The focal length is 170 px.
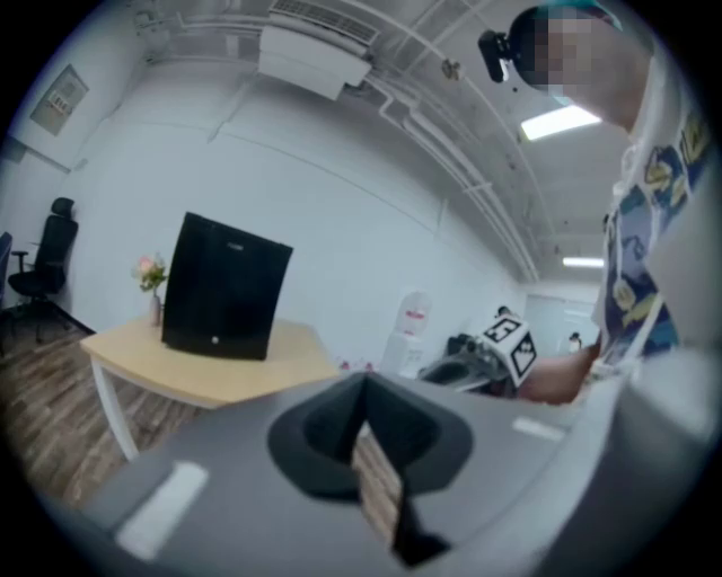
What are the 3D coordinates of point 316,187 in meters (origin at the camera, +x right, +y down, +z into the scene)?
(-0.404, -0.887, 1.345)

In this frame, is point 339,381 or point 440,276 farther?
point 440,276

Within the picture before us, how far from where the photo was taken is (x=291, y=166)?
4.044 feet

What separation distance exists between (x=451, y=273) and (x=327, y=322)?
1.76m

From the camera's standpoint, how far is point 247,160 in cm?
107.2

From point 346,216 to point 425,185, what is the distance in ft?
3.95

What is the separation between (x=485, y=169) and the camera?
192.7 centimetres

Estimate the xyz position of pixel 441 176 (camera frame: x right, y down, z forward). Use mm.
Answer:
(1106, -1566, 2003)

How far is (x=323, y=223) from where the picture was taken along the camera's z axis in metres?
1.40

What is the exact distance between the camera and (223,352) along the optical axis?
0.51m

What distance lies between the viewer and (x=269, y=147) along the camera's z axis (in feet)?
3.69

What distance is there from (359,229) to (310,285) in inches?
27.00

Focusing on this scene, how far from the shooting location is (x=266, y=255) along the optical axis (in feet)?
1.87

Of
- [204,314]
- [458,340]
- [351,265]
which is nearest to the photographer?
[204,314]

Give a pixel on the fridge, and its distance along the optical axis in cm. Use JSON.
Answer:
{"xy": [223, 287], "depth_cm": 49.3}

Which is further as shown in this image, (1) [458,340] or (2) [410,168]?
(1) [458,340]

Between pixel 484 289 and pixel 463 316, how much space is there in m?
0.79

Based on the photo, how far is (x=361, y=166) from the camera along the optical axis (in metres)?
1.50
